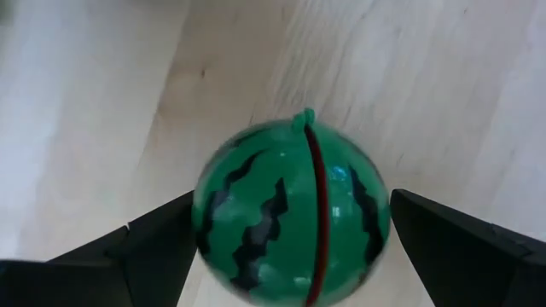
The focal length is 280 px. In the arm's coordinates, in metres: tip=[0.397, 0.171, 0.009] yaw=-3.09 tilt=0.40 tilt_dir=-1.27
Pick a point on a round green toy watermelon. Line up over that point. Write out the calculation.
Round green toy watermelon: pixel (291, 213)
Spot straight below the gripper: (300, 204)
Offset right in the picture: about -0.001 m
Offset up in the picture: about 0.003 m
Picture right, in the arm's axes = (cos(yaw), sin(yaw)) = (cos(-3.09), sin(-3.09)) = (-0.999, -0.052)
Picture up, in the arm's axes = (-sin(yaw), cos(yaw)) = (0.052, -0.999)
Move = offset right * picture right + offset up * picture up = -0.001 * (-0.999, -0.052) + 0.003 * (0.052, -0.999) = (0.001, -0.003) m
Goal = tip + move = (0.397, 0.171) + (0.001, -0.003) = (0.398, 0.168) m
Distance to move = sqrt(0.001^2 + (-0.003)^2) = 0.003 m
Lined up already (within 0.02 m)? 0.003 < 0.02, so yes
